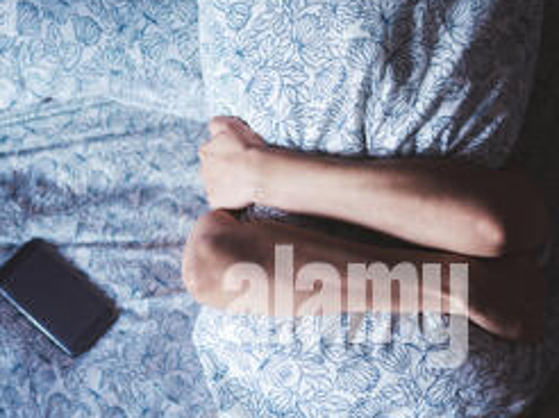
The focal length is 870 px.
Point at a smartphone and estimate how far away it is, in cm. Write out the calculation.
Pixel: (55, 296)
Edge pixels: (10, 260), (103, 335)
Apparent size = √((103 − 10)² + (335 − 260)²) = 119 px
Physical size ≈ 13.8 cm
Distance from the camera = focal length × physical size / apparent size = 870 × 13.8 / 119 = 100.9 cm
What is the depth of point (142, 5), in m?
1.00
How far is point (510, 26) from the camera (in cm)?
76.7
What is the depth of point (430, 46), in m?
0.75
